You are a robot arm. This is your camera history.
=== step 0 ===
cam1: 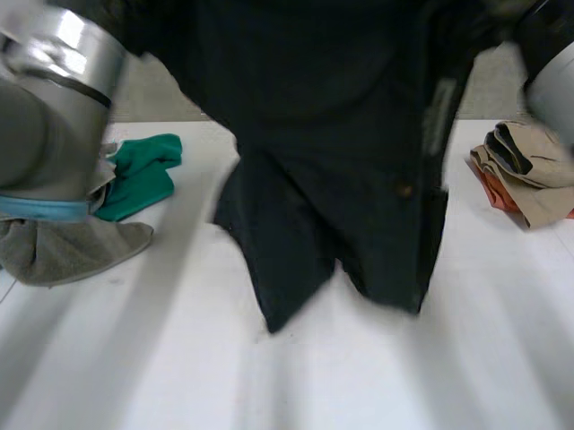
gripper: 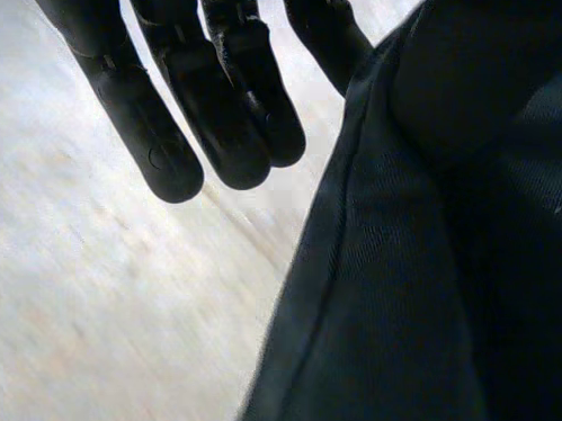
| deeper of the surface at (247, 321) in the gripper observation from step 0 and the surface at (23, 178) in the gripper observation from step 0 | the surface at (23, 178) in the gripper observation from step 0 |
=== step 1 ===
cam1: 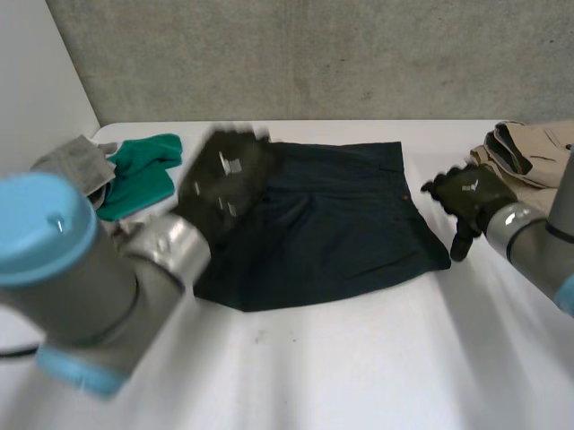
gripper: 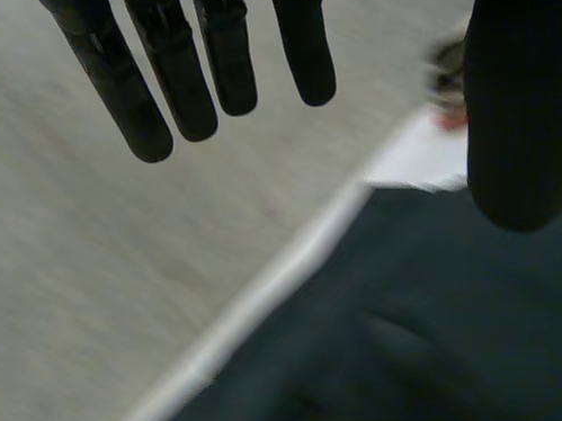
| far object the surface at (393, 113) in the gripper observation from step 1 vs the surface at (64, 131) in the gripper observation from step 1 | the surface at (393, 113) in the gripper observation from step 1 |
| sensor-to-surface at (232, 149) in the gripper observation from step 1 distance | 29.1 inches |
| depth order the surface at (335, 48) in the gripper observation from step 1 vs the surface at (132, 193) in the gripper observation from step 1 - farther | the surface at (335, 48) in the gripper observation from step 1 |
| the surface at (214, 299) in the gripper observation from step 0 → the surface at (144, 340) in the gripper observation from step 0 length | 4.1 inches |
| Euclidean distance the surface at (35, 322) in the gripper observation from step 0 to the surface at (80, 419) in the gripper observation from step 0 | 5.9 inches |
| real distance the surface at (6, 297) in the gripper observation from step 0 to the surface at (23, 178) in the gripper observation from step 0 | 8.1 inches |
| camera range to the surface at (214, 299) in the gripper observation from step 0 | 24.4 inches |
